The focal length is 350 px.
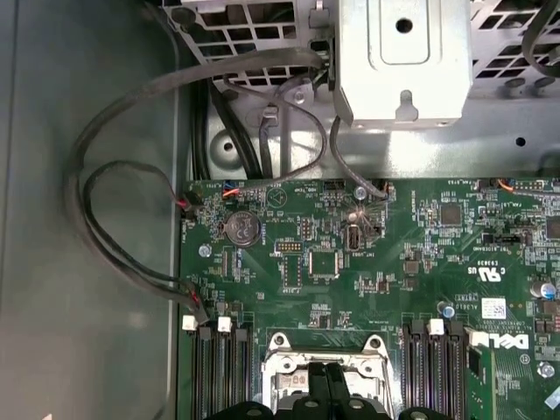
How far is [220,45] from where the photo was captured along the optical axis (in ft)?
0.581

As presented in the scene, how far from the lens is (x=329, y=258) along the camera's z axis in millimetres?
207

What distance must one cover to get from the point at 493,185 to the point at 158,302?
195mm

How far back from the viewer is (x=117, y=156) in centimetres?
15.2

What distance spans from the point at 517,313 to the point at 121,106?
225 mm

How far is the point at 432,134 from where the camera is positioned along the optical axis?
219mm

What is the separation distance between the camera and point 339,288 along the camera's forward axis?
205mm

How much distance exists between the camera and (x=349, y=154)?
0.223 meters

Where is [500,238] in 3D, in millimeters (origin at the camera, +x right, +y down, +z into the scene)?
(123, 14, 192)

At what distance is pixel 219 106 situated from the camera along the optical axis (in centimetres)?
23.3

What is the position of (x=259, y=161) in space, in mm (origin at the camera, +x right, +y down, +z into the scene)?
(-14, -35, 232)

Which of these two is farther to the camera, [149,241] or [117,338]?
[149,241]

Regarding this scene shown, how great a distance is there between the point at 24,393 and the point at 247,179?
157 millimetres

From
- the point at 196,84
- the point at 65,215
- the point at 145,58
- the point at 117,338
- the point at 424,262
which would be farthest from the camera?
the point at 196,84

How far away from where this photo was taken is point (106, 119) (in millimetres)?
126

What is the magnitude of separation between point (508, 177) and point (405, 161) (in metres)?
0.063

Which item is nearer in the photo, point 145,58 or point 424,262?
point 145,58

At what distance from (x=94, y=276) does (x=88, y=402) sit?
0.048m

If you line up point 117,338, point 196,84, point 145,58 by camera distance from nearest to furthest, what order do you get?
point 117,338 → point 145,58 → point 196,84

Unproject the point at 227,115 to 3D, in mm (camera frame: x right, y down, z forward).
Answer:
(-35, -65, 231)

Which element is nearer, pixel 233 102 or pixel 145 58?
pixel 145 58

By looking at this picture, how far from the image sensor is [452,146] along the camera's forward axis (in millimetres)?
217

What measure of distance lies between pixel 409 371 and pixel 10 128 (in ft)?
0.694
